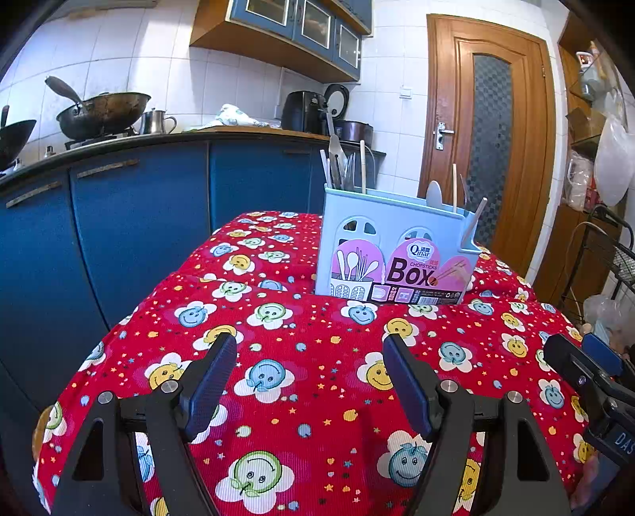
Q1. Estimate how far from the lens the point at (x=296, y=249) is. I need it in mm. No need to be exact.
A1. 362

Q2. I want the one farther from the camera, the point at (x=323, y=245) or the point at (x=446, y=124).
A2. point at (x=446, y=124)

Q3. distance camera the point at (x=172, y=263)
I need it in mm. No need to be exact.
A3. 593

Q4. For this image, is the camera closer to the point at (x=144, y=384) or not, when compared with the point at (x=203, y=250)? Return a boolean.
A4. True

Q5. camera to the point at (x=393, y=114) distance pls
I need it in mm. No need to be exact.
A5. 1304

